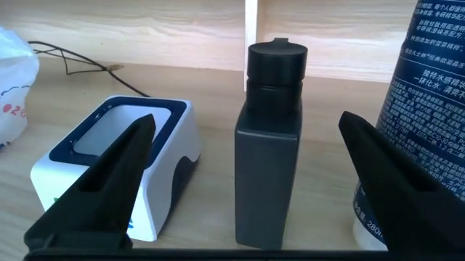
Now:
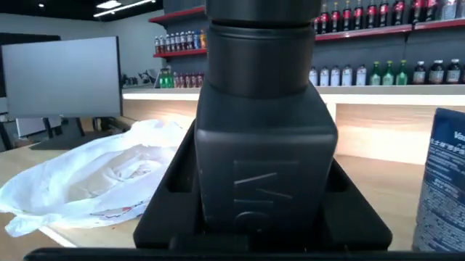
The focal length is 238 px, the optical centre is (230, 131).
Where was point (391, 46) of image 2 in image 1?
out of view
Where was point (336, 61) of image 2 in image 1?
out of view
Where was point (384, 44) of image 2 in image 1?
out of view
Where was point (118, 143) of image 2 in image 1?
out of view
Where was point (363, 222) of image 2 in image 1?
on the gripper
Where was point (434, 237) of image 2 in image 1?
hidden
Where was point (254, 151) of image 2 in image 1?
on the gripper
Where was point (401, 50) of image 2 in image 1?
out of view
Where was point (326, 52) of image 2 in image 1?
out of view
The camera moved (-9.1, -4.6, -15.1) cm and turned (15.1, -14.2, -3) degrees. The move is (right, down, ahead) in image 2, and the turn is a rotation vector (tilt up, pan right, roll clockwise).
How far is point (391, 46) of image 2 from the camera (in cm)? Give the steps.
In image 1: out of view, so can't triangulate
Estimated depth ≈ 177.8 cm
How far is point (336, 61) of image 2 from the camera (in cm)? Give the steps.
In image 1: out of view, so can't triangulate
Estimated depth ≈ 201.9 cm
